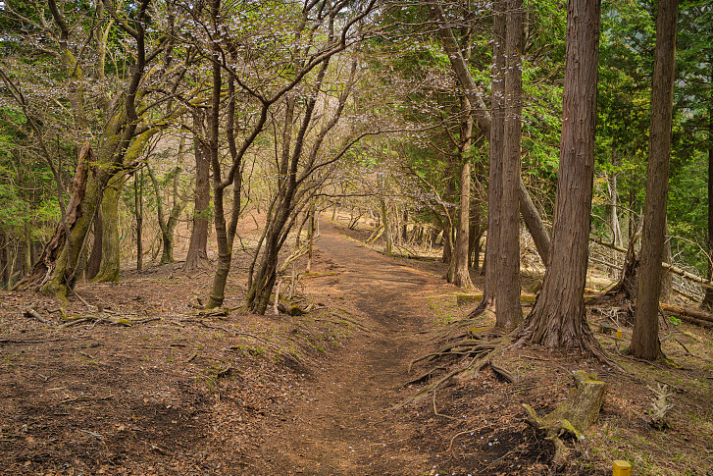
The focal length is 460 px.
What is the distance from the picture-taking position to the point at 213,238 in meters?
37.4

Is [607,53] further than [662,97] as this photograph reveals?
Yes

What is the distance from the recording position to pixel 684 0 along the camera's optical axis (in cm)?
1173

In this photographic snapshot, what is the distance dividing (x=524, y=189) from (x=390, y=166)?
4.64m

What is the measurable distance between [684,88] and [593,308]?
8.25 metres

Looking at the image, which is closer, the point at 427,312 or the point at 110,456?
the point at 110,456

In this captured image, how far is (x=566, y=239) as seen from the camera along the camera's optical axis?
629cm

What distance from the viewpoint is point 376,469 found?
4766mm

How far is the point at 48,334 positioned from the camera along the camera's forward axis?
6677 mm

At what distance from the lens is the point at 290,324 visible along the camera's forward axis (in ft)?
31.5

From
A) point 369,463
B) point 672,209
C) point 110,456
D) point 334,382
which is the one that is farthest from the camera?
point 672,209

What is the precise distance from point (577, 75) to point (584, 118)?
24.0 inches

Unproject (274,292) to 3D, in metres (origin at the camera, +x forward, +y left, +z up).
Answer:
(11.46, 2.03, -1.35)

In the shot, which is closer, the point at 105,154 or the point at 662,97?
the point at 662,97

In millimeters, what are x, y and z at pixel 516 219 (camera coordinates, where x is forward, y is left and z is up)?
(8721, -3022, 354)

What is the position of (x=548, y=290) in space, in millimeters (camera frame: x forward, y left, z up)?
(6429, -2671, -734)

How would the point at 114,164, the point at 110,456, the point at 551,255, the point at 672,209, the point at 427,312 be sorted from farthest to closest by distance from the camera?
1. the point at 672,209
2. the point at 427,312
3. the point at 114,164
4. the point at 551,255
5. the point at 110,456

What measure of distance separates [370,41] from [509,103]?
114 inches

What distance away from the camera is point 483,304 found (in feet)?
34.7

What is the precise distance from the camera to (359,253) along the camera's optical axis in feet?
88.7

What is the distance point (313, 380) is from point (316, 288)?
8.64 m

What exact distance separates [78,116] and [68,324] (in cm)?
580

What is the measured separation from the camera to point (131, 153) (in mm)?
11027
